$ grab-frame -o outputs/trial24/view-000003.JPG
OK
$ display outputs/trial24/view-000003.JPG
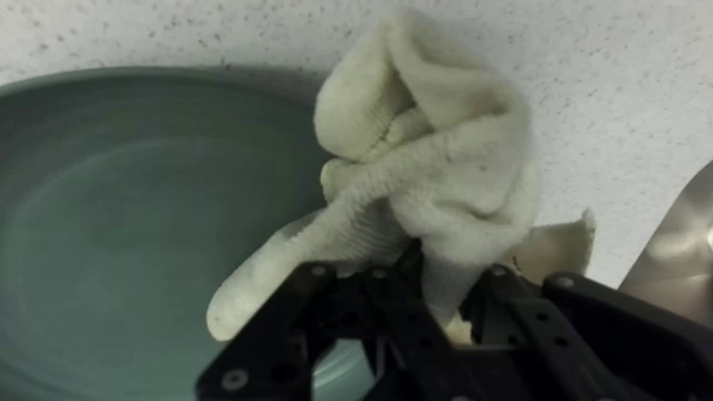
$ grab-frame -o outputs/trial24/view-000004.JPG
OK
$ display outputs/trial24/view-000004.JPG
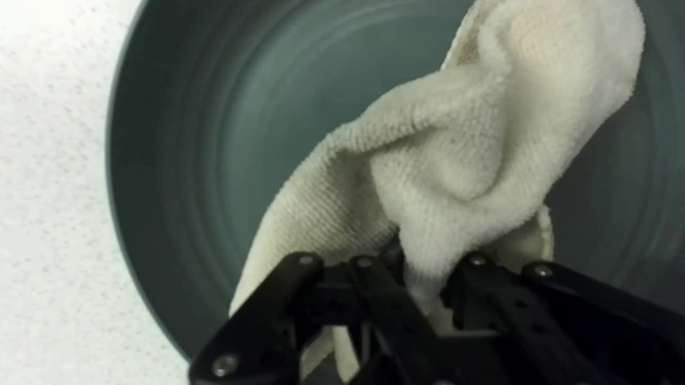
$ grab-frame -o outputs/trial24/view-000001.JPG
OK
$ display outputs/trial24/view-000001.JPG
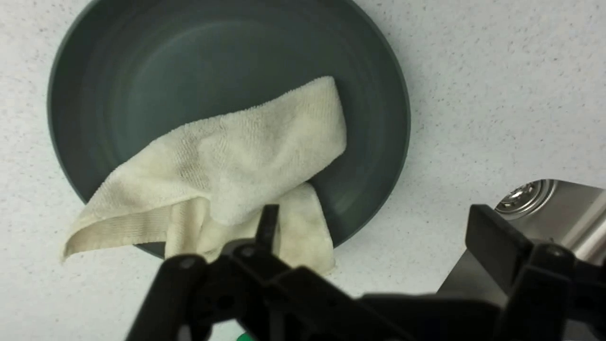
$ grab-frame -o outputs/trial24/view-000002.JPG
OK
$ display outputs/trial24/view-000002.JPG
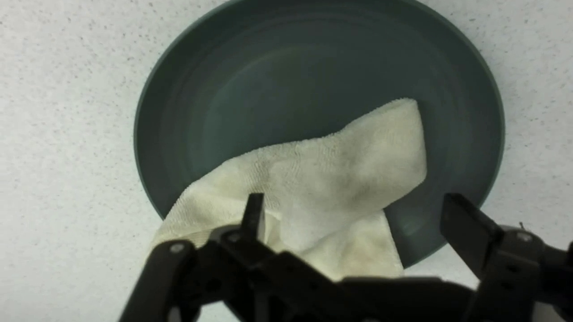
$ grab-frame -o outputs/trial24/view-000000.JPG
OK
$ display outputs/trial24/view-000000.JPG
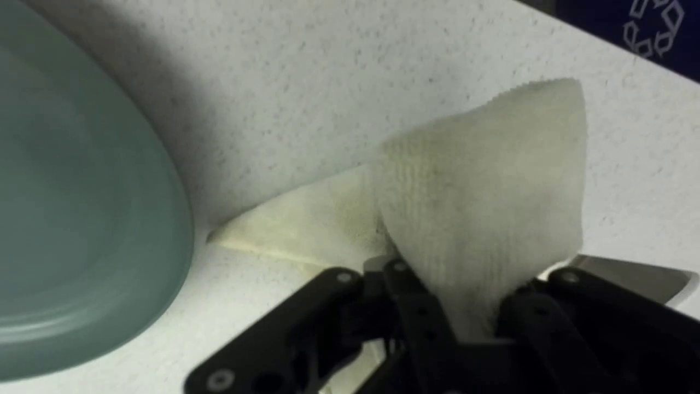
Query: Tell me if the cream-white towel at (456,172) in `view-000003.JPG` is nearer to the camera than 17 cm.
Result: yes
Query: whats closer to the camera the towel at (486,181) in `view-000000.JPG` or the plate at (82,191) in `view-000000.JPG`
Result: the towel
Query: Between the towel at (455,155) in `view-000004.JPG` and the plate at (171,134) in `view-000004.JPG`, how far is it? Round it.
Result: 12 cm
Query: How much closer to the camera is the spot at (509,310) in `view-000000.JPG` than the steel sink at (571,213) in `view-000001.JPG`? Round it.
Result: 28 cm
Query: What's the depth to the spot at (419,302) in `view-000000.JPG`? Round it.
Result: 10 cm
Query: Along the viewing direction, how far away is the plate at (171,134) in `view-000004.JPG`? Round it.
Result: 17 cm
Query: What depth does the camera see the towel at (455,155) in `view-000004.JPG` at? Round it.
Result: 12 cm
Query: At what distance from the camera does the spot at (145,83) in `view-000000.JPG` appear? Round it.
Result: 19 cm
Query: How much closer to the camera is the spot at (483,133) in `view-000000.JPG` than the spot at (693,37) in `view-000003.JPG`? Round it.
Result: 8 cm
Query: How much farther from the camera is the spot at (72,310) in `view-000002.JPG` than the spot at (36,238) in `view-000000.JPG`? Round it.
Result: 18 cm
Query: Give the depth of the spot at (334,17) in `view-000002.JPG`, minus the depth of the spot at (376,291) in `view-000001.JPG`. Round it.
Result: -23 cm
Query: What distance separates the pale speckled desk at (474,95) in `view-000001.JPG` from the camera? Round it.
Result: 29 cm
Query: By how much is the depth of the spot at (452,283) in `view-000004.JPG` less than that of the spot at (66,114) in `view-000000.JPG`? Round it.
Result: 6 cm
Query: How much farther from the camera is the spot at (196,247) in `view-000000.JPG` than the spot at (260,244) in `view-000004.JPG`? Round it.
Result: 12 cm
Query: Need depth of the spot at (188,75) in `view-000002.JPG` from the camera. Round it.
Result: 22 cm
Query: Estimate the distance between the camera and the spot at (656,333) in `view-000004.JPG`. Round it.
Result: 9 cm
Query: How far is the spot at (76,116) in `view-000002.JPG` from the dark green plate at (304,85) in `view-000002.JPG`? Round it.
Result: 18 cm
